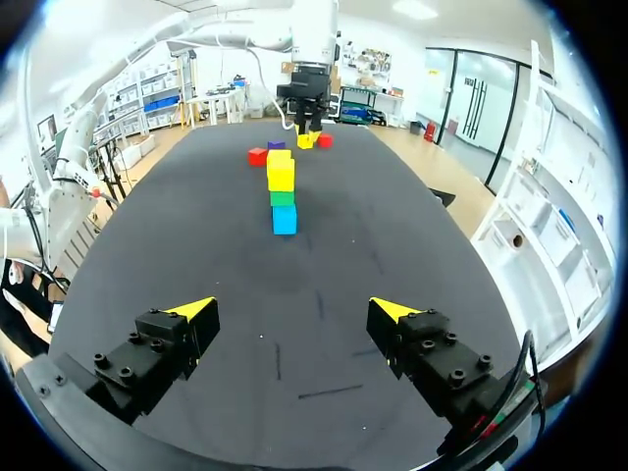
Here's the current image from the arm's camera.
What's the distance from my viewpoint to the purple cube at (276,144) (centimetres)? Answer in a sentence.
The camera sees the purple cube at (276,144) at a depth of 44.9 cm.
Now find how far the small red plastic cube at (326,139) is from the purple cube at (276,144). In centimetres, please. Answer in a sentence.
In the real scene, the purple cube at (276,144) and the small red plastic cube at (326,139) are separated by 14.2 cm, point to point.
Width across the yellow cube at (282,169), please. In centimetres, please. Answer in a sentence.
The true width of the yellow cube at (282,169) is 3.1 cm.
